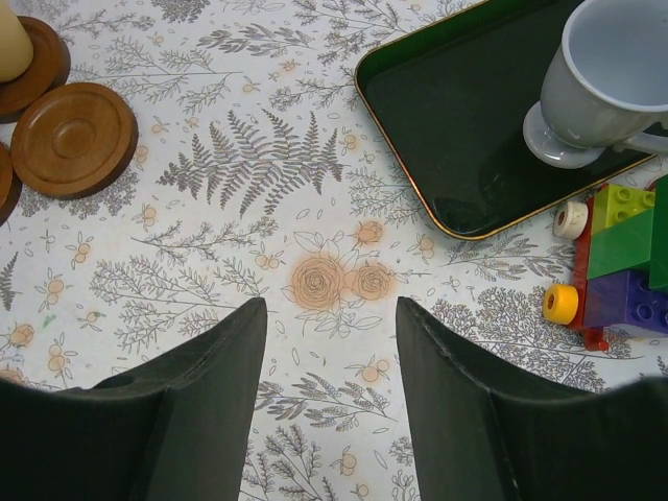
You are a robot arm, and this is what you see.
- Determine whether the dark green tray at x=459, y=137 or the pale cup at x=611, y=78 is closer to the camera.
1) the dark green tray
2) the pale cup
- 2
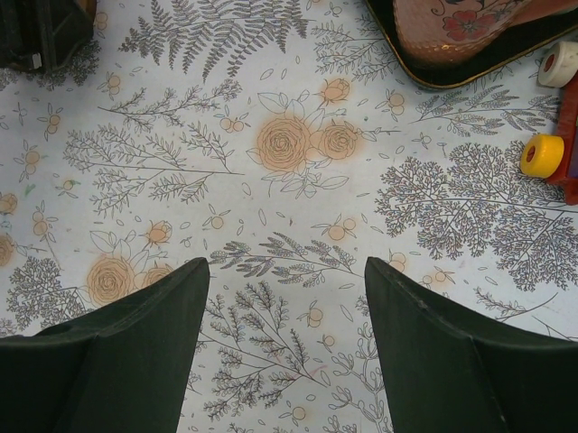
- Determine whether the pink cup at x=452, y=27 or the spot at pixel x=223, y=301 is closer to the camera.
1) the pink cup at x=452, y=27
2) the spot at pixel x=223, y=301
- 1
